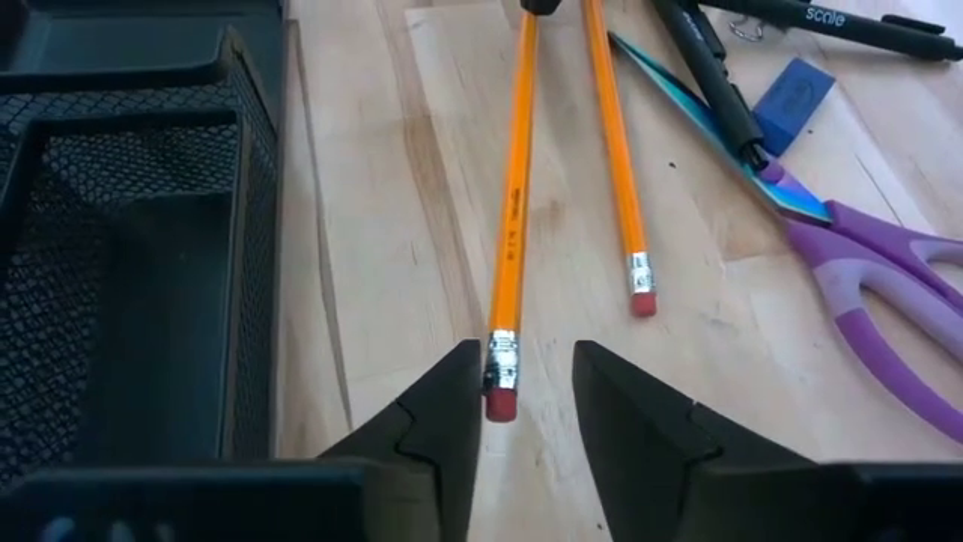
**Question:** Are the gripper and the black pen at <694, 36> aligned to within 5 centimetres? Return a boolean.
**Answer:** False

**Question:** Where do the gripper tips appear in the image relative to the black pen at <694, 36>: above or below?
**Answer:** Below

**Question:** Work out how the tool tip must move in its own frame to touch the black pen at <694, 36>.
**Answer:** 7.6 centimetres right, 8.0 centimetres up and 12.5 centimetres forward

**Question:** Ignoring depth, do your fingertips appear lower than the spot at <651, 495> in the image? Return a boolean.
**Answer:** False

